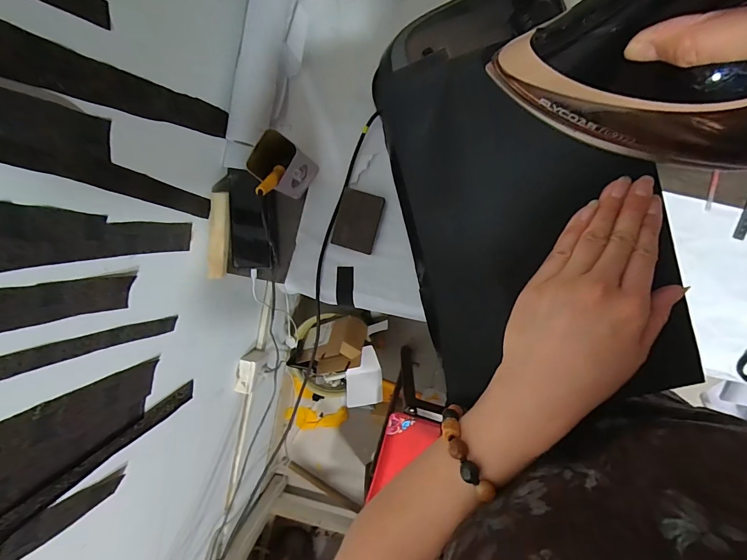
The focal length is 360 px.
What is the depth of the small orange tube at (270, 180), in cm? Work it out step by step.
Opposite edges: (284, 167), (258, 195)
True span ≈ 5.4 cm
Apparent span = √((284 − 258)² + (195 − 167)²) = 38 px
Depth = focal length × true span / apparent span = 360 × 5.4 / 38 = 51.2 cm
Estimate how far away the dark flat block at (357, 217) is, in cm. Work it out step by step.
Opposite edges: (365, 192), (349, 249)
True span ≈ 9.9 cm
Apparent span = √((365 − 349)² + (249 − 192)²) = 59 px
Depth = focal length × true span / apparent span = 360 × 9.9 / 59 = 60.4 cm
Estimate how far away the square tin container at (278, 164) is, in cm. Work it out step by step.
Opposite edges: (251, 151), (308, 188)
True span ≈ 10.7 cm
Apparent span = √((308 − 251)² + (188 − 151)²) = 68 px
Depth = focal length × true span / apparent span = 360 × 10.7 / 68 = 56.6 cm
